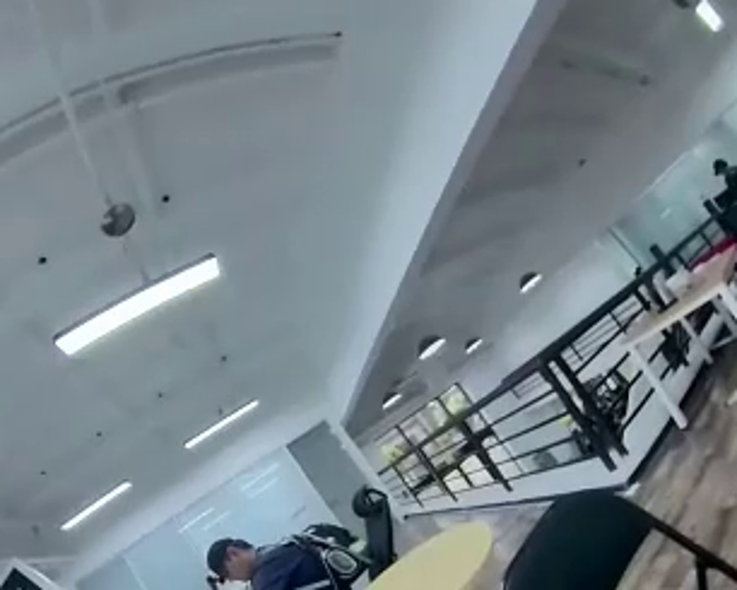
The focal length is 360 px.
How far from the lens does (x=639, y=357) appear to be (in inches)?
79.64

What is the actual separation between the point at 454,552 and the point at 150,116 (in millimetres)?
2931

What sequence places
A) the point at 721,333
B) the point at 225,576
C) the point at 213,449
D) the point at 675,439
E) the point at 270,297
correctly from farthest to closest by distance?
the point at 213,449 → the point at 270,297 → the point at 721,333 → the point at 675,439 → the point at 225,576

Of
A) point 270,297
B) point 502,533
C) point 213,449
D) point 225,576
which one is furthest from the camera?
point 213,449

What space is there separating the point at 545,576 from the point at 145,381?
5.071 m

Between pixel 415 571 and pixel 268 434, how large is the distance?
5.267 meters

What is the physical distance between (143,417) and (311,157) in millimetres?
4286

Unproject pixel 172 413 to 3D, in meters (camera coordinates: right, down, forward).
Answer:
(-3.124, 1.673, 5.132)

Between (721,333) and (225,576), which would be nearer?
(225,576)

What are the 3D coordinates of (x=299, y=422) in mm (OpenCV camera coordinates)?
(-1186, 2088, 5772)

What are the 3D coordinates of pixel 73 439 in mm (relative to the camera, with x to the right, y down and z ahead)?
(-4103, 1648, 3960)

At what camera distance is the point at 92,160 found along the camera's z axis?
7.176ft

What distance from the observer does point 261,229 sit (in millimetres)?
3654

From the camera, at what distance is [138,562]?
13.502ft

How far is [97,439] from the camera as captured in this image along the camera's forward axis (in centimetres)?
432.5

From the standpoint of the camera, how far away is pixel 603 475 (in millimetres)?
1870

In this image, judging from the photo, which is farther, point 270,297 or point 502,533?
point 270,297

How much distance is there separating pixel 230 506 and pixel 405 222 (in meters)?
4.998

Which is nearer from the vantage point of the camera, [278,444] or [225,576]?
[225,576]

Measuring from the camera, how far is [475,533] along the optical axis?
33.45 inches

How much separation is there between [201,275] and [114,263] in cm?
104.2

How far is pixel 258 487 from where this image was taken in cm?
510.3

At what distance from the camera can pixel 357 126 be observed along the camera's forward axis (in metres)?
2.806
